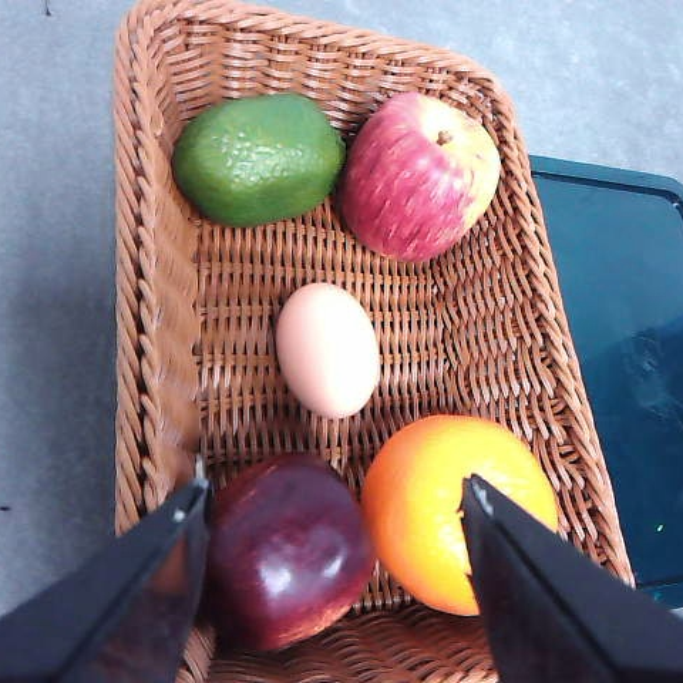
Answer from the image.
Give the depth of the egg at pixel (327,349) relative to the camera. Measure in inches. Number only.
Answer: 10.6
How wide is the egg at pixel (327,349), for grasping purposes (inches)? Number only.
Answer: 1.7
